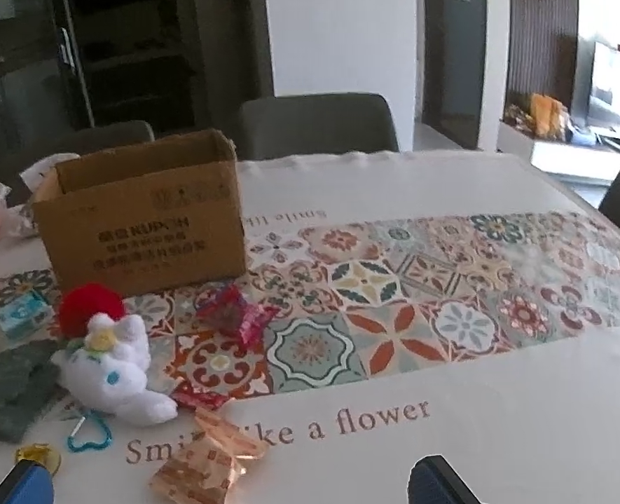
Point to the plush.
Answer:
[111,373]

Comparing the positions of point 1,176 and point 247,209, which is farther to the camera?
point 1,176

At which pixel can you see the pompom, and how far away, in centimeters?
[88, 308], 38.9 centimeters

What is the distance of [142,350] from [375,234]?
37.6cm

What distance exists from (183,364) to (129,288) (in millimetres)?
140

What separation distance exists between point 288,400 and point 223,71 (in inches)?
65.46

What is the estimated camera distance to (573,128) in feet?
8.253

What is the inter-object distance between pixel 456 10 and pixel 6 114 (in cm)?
323.9

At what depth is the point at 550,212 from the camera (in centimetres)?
73.6

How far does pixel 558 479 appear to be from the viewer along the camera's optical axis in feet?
0.987

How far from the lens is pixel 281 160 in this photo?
2.868 feet

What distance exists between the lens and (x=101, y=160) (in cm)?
53.3

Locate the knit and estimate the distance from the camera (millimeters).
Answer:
(16, 390), 322 millimeters

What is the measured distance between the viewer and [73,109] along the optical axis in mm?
1494

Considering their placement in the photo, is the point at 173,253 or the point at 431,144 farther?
the point at 431,144

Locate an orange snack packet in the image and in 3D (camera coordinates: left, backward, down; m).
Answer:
(210, 470), at (0.070, -0.281, 0.159)

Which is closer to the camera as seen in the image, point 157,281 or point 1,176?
point 157,281

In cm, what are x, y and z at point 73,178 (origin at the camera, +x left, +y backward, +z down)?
(31.8, -53.0, -11.5)

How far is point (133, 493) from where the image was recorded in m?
0.283

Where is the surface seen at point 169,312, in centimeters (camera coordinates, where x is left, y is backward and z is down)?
(16.2, -47.7, 6.8)

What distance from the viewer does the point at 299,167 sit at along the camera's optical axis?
33.30 inches
